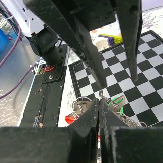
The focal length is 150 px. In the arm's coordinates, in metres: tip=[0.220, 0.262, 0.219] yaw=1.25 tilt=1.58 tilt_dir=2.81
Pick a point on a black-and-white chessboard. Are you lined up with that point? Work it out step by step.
Black-and-white chessboard: at (158, 78)
Where the gripper would land if it went straight down: (126, 155)
Offset right in the image: about 0.108 m
Offset up in the image: about 0.172 m
Image right, in the arm's axes = (cos(yaw), sin(yaw)) = (cos(1.25), sin(1.25)) = (0.315, 0.949)
Image up, in the arm's axes = (-sin(yaw), cos(yaw)) = (-0.949, 0.315)
Move = offset right * image right + offset up * image up = 0.108 * (0.315, 0.949) + 0.172 * (-0.949, 0.315) = (-0.129, 0.157) m
New position = tip + move = (0.220, 0.262) + (-0.129, 0.157) = (0.091, 0.419) m
Distance to move = sqrt((-0.129)^2 + 0.157^2) = 0.203 m
Lined up (within 0.02 m)? 0.203 >= 0.02, so no
